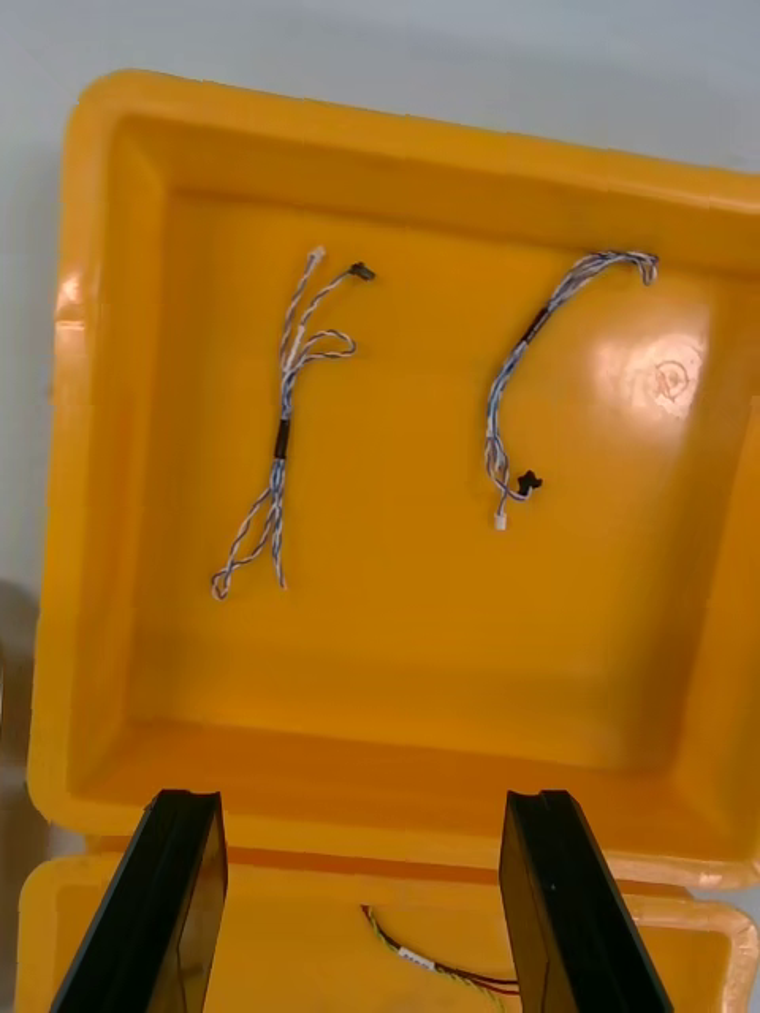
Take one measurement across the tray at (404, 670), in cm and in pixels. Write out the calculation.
Actual size: about 30.0 cm
Edges: (391, 858), (433, 122)
Apparent size = sqrt((433 - 391)^2 + (858 - 122)^2) = 737 px
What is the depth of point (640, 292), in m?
0.30
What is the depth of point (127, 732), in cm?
31.3
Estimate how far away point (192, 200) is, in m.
0.28
